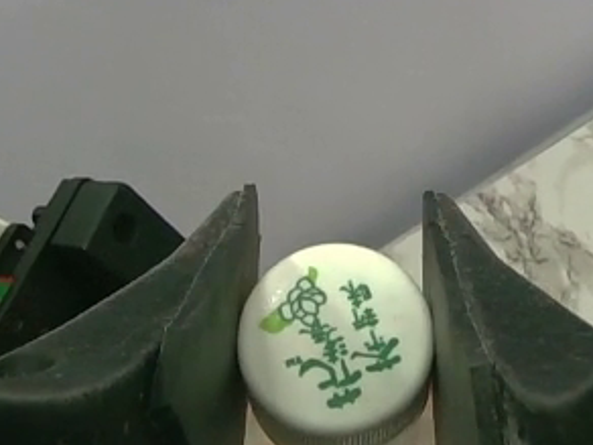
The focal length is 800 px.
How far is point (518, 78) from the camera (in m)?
0.790
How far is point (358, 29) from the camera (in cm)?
67.5
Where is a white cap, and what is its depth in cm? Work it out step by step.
Location: (336, 326)
Edge pixels: (238, 354), (431, 354)
Size in the image = 431 - 238 = 193 px
True size ≈ 2.8 cm
Depth = focal length · true size / size in the image = 800 · 2.8 / 193 = 11.6 cm
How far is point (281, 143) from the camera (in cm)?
69.4
